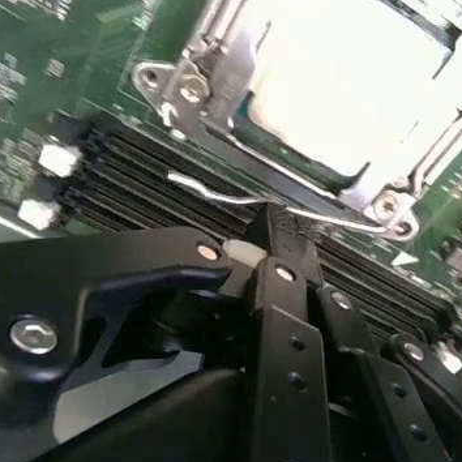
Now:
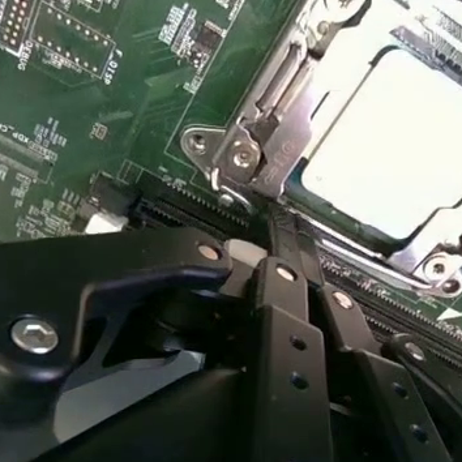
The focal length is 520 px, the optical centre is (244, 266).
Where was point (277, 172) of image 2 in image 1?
[225, 106]
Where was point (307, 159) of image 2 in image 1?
[253, 93]
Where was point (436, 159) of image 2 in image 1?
[378, 93]
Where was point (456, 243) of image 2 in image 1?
[405, 183]
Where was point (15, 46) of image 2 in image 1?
out of view
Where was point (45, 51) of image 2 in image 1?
out of view
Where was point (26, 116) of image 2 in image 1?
out of view
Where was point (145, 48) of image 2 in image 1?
out of view
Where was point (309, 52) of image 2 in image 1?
out of view
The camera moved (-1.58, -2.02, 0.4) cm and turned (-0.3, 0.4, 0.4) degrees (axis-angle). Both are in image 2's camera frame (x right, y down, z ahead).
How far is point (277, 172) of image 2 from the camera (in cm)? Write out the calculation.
Match in image 1: (225, 106)
Lens distortion: small
Corrected for the turn = (225, 106) rotated by (0.3, -0.4, -0.4) degrees = (220, 103)
Shift in y = 103 - 172 = -69 px
Pixels from centre = 103 - 266 = -163 px
Depth = (focal length * move down - pixels from centre * move ahead) / shift = (520 * (-2.02) - (-163) * 0.4) / (-69) = (-1050.4 - (-65.2)) / (-69) = -985.2 / (-69) = 14.3 cm
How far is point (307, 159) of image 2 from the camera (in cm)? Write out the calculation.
Match in image 1: (253, 93)
Lens distortion: small
Corrected for the turn = (253, 93) rotated by (0.3, -0.4, -0.4) degrees = (248, 90)
Shift in y = 90 - 159 = -69 px
Pixels from centre = 90 - 266 = -176 px
Depth = (focal length * move down - pixels from centre * move ahead) / shift = (520 * (-2.02) - (-176) * 0.4) / (-69) = (-1050.4 - (-70.4)) / (-69) = -980 / (-69) = 14.2 cm
